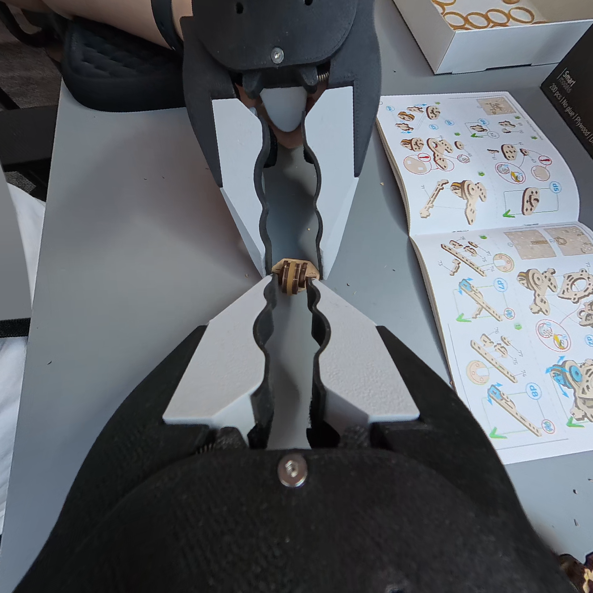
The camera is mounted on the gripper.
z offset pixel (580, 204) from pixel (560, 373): 4.5 centimetres
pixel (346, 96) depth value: 12.2 centimetres
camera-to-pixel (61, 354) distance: 15.4 centimetres
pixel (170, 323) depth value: 16.3 centimetres
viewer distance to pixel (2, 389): 17.8 centimetres
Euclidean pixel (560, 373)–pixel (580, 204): 14.9 centimetres
